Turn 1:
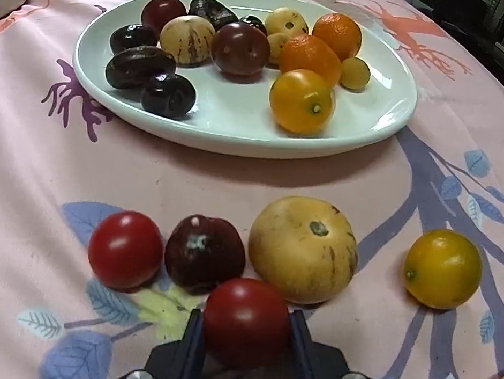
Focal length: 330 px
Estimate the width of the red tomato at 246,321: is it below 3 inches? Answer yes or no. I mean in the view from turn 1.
yes
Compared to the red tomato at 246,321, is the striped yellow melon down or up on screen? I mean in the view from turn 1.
up
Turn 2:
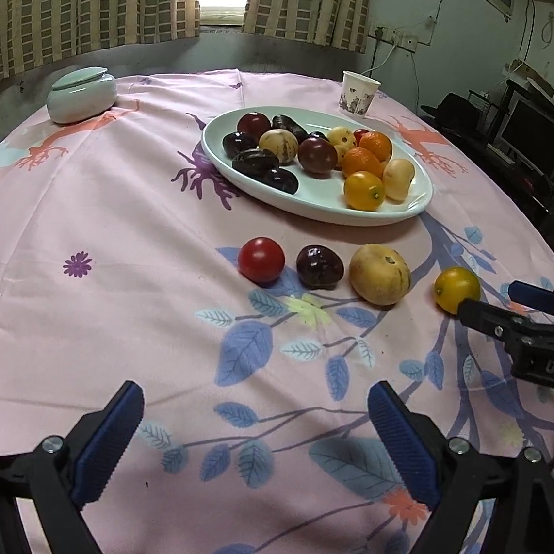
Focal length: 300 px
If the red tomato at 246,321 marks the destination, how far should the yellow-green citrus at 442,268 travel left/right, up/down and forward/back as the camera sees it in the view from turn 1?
left 3.4 inches; down 0.5 inches; back 0.8 inches
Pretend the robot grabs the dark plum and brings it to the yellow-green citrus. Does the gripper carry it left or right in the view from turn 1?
right
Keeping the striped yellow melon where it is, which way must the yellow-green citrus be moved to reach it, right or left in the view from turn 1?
left
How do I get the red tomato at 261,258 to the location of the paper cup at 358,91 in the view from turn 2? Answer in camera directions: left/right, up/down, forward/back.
right 7.1 inches; up 13.5 inches; forward 8.8 inches
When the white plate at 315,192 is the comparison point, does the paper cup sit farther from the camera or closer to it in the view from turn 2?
farther
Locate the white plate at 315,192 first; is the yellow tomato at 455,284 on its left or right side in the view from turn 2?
right
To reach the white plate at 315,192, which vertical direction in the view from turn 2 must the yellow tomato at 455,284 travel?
up
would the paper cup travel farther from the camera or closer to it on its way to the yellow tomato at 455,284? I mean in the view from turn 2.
closer
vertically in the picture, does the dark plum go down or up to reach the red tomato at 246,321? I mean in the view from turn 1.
down
